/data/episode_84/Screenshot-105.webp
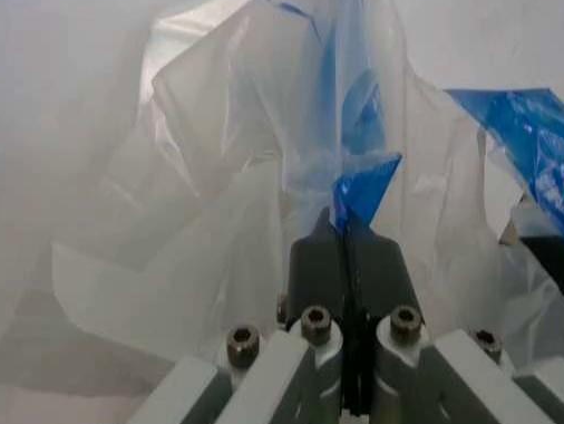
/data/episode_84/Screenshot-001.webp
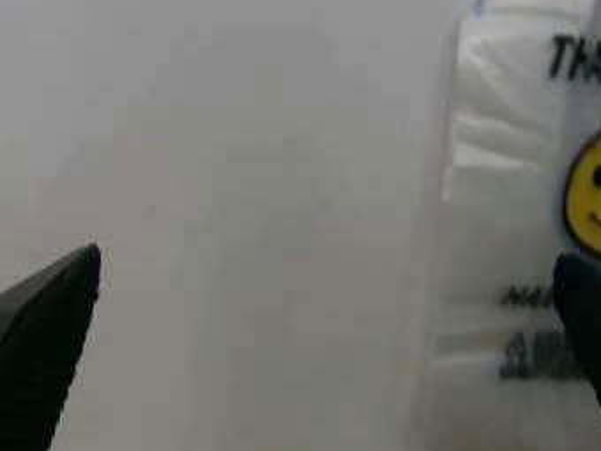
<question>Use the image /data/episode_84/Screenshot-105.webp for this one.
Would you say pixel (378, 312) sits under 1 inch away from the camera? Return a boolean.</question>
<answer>False</answer>
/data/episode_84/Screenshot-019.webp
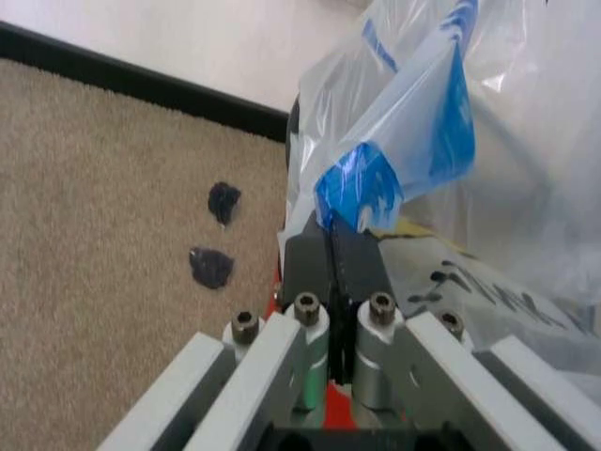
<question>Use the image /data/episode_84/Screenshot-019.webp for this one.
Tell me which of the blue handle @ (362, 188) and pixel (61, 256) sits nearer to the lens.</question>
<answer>The blue handle @ (362, 188).</answer>
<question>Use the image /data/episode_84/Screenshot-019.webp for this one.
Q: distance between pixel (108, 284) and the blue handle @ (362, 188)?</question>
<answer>14.9 inches.</answer>
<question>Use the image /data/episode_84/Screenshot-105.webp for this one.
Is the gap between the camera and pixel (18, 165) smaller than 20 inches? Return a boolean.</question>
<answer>True</answer>
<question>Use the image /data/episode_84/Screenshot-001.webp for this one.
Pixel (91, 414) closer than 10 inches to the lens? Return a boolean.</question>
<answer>False</answer>
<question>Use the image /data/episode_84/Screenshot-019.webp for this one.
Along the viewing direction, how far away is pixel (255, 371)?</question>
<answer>2.6 inches.</answer>
